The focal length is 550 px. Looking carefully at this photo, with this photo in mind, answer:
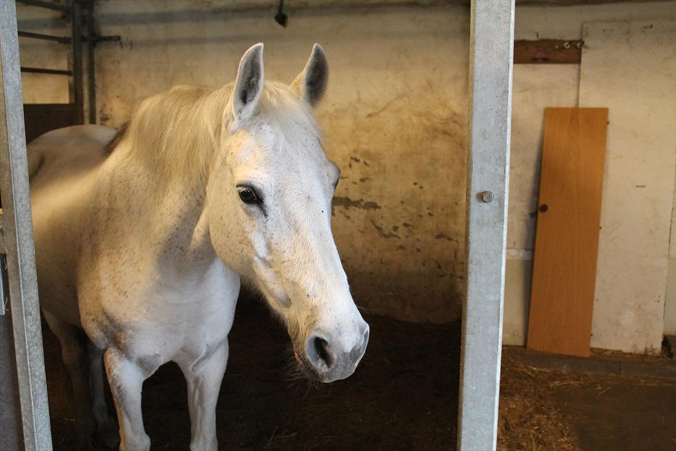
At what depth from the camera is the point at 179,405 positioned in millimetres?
3324

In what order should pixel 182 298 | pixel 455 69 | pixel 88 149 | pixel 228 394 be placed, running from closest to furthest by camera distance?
pixel 182 298, pixel 88 149, pixel 228 394, pixel 455 69

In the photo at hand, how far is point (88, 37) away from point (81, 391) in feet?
10.8

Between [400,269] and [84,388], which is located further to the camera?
[400,269]

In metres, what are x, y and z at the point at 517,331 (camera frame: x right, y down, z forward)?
(1.38, 0.81, 4.20)

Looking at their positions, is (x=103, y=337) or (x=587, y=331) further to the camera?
(x=587, y=331)

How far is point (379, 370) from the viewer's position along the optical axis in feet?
12.2

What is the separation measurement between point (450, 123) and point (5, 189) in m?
3.27

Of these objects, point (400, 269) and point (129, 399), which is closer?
point (129, 399)

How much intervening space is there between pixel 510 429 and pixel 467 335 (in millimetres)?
2054

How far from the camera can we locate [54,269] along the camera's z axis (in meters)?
2.43

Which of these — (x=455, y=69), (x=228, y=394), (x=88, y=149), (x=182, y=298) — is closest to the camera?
(x=182, y=298)

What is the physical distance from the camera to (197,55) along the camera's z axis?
467 centimetres

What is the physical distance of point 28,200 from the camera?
1.63m

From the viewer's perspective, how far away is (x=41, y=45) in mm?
4941

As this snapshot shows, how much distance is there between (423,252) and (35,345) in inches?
127

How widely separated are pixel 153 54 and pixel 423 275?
3008mm

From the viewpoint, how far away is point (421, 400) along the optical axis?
3355 mm

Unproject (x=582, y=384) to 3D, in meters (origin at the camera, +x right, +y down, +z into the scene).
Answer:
(1.67, 1.08, 3.72)

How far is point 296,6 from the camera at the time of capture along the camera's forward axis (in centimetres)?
437

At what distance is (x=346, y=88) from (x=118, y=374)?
9.71 feet

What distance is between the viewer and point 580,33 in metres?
3.83

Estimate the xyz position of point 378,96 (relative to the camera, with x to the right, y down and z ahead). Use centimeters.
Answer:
(32, -102, 432)
